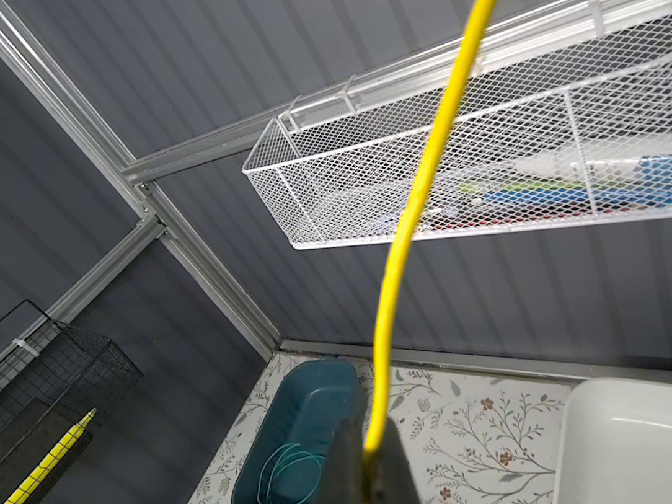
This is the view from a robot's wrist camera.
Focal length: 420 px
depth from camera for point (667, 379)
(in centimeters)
~51.7 centimeters.
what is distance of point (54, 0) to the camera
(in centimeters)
~58.5 centimeters.
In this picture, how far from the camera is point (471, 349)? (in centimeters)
~71.6 centimeters.
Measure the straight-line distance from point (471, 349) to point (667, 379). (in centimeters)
~27.5 centimeters.
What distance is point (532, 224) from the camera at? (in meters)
~0.312 meters.
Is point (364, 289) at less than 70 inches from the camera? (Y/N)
Y.
